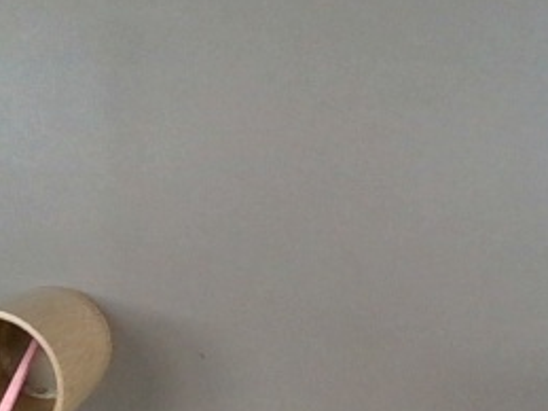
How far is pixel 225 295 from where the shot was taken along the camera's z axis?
529 millimetres

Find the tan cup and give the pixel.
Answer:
[3,371]

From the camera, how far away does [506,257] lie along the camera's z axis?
529 mm

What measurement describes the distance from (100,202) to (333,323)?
168 mm

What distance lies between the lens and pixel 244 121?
52.6 centimetres

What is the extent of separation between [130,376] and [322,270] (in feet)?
0.473

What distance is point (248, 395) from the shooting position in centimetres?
53.1

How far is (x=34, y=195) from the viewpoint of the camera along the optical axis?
526 millimetres

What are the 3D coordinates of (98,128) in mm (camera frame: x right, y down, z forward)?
(-110, -47, 525)

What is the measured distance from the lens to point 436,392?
1.742 feet

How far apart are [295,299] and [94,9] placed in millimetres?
219

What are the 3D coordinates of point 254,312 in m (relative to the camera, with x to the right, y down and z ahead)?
(-0.012, 0.070, 0.529)

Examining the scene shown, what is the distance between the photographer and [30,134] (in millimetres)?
525

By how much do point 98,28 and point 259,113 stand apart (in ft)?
0.367

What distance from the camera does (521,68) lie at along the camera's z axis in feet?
1.726
